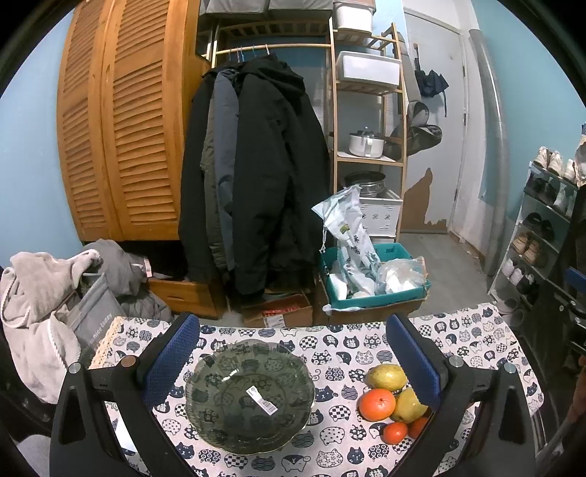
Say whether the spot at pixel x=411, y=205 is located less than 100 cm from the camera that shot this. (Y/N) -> N
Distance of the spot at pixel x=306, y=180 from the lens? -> 66.0 cm
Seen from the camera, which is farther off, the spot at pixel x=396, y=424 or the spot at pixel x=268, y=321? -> the spot at pixel x=268, y=321
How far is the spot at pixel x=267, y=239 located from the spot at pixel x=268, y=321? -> 33.8 cm
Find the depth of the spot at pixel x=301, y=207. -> 67.6 cm
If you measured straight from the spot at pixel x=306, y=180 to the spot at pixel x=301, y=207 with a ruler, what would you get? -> 8.5 cm
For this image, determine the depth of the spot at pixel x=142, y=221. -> 73.8 cm
